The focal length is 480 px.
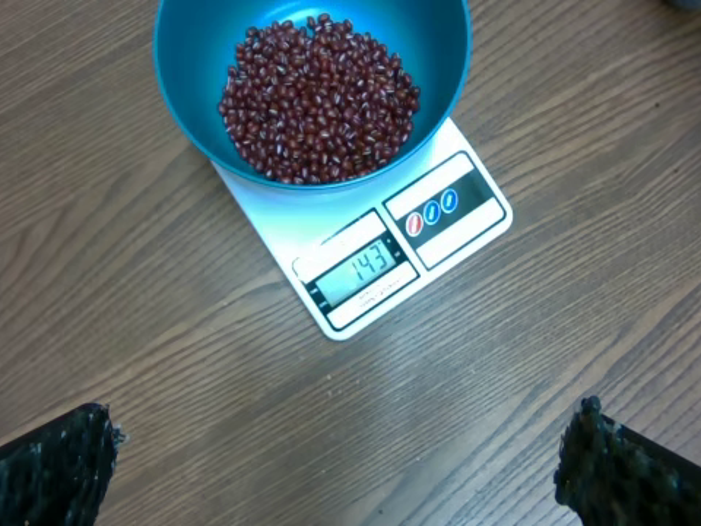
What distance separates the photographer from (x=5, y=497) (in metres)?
0.067

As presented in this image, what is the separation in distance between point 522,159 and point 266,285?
8.03 inches

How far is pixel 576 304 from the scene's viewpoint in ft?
1.079

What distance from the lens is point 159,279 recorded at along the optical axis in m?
0.332

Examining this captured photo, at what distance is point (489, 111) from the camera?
34.8 cm

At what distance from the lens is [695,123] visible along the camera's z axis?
0.347 metres

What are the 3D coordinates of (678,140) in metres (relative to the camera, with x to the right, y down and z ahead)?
(0.239, -0.089, 0.345)

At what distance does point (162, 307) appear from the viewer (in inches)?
12.96

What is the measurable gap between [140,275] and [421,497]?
0.801ft

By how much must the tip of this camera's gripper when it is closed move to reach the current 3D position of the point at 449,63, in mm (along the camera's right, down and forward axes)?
(57, -147, 173)

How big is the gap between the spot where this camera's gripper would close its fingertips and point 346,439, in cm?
23.7

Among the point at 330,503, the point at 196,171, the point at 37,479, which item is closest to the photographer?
the point at 37,479

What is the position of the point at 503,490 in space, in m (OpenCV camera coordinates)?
(0.101, 0.150, 0.312)

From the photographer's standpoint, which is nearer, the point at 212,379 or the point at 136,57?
the point at 212,379

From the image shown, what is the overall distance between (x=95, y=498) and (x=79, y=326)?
27.7cm

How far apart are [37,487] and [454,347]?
11.02 inches

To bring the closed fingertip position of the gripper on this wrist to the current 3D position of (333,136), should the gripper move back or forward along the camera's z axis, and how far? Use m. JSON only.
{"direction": "forward", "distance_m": 0.188}

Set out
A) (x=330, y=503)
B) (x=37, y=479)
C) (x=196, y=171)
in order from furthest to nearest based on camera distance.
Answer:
(x=196, y=171) > (x=330, y=503) > (x=37, y=479)

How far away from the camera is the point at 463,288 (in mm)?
330

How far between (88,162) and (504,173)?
0.303m

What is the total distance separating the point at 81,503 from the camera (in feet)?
0.279

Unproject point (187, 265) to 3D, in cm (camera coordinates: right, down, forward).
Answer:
(-11.5, 0.2, 33.3)

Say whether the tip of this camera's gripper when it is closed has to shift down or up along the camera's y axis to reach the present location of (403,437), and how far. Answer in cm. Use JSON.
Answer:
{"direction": "down", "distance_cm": 8.3}

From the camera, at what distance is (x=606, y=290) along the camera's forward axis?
33.0cm

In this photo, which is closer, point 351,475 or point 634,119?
point 351,475

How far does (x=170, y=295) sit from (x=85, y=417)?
25.6cm

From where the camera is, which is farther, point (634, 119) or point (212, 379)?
point (634, 119)
